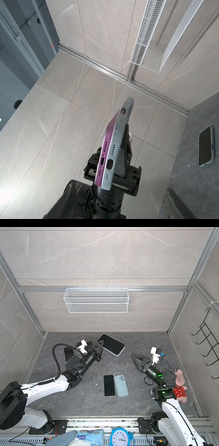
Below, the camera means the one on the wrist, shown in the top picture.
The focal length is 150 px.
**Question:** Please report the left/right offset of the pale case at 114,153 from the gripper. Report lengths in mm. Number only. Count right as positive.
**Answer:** -4

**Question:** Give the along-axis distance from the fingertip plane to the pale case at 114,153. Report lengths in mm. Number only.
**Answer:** 47

